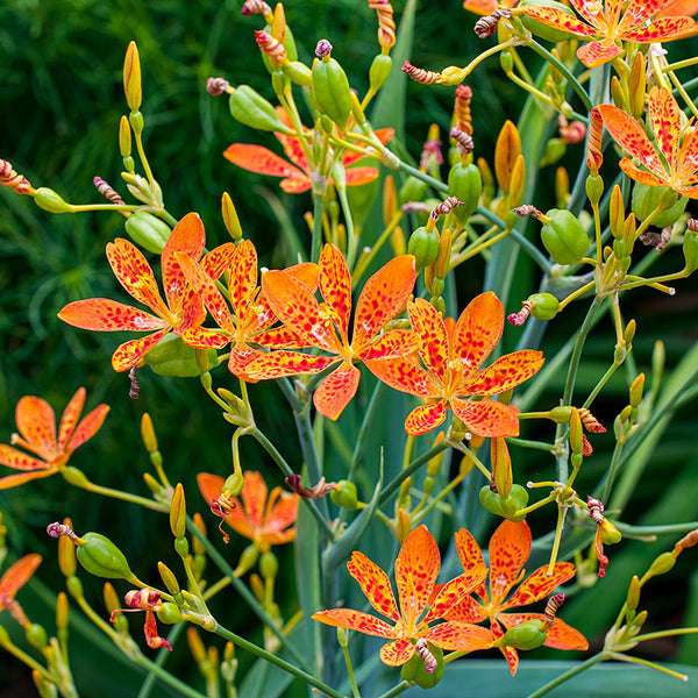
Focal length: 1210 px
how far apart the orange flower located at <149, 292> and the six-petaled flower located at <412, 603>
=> about 114 mm
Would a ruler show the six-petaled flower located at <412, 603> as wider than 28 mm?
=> yes
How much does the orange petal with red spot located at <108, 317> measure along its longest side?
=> about 30 mm
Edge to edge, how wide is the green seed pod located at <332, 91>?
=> about 9 mm
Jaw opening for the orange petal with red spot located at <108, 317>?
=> about 8 mm
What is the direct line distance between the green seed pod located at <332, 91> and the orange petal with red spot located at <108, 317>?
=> about 87 mm
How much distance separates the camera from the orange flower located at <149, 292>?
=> about 341 mm
